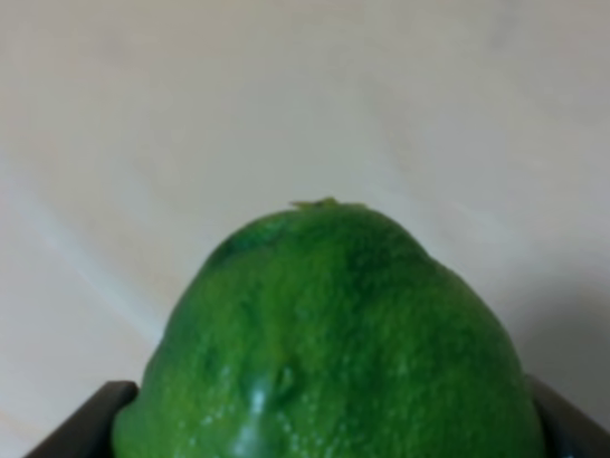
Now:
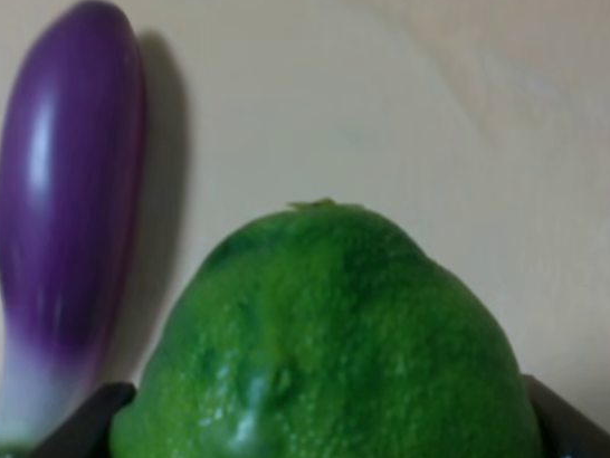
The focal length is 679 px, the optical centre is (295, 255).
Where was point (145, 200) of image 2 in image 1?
out of view
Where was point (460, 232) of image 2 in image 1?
[244, 24]
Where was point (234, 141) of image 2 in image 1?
out of view
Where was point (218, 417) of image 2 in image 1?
moved
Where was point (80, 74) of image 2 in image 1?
out of view
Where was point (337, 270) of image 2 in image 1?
moved
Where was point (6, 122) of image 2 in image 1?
out of view
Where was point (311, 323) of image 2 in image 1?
moved
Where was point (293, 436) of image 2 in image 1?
moved
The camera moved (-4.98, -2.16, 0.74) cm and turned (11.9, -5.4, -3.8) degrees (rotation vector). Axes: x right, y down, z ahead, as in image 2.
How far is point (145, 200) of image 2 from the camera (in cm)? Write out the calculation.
Same point in image 1: out of view, so can't triangulate
Depth by eye ≈ 27.4 cm
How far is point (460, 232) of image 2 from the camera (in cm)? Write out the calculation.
Same point in image 1: (244, 24)
Lens distortion: small
Corrected for the turn = (244, 24) rotated by (-11.9, 5.4, 3.8) degrees = (319, 173)
Disparity in x = 319 - 460 = -141 px
Pixels from centre = 319 - 295 = 24 px
Depth = (focal length * move right - pixels from centre * move ahead) / disparity = (679 * (-4.98) - 24 * 0.74) / (-141) = (-3381.42 - 17.76) / (-141) = -3399.18 / (-141) = 24.1 cm
